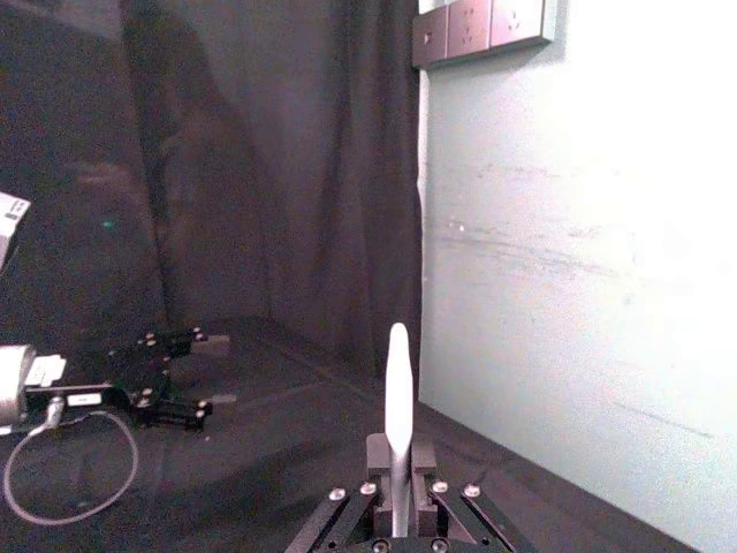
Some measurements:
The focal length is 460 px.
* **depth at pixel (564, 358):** 74.5cm.
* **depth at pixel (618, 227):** 65.4cm.
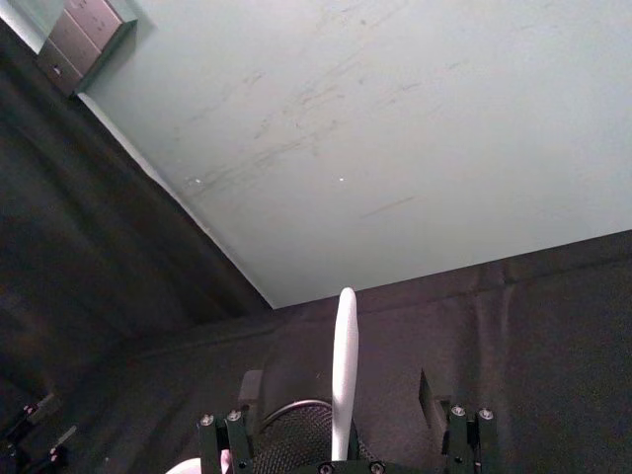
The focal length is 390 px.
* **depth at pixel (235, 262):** 105.5cm.
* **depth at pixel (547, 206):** 66.4cm.
